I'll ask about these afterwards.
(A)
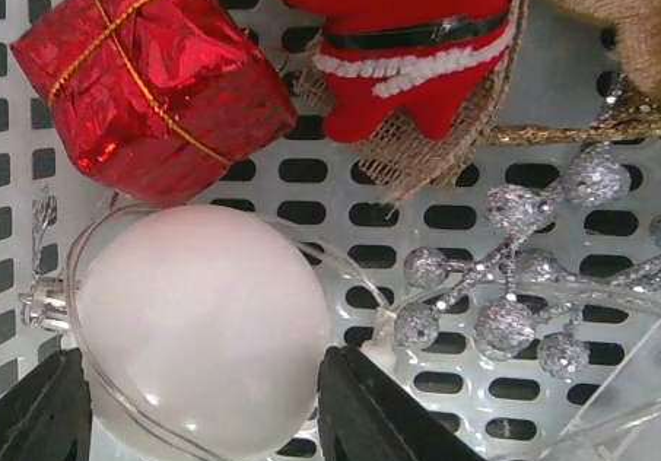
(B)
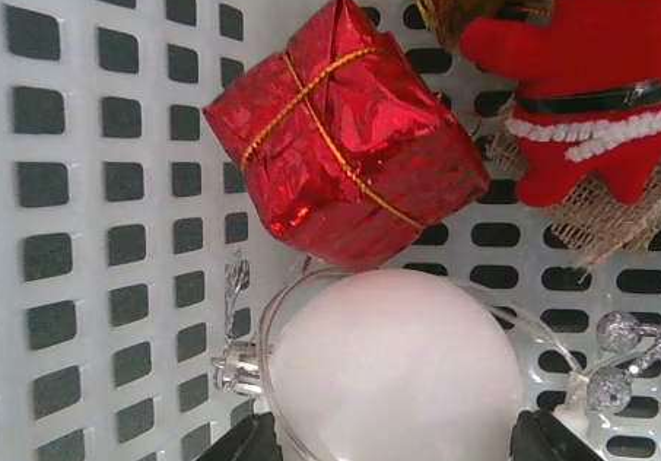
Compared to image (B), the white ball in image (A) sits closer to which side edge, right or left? left
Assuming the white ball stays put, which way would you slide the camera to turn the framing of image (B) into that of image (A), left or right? right
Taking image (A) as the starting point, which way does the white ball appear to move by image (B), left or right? right
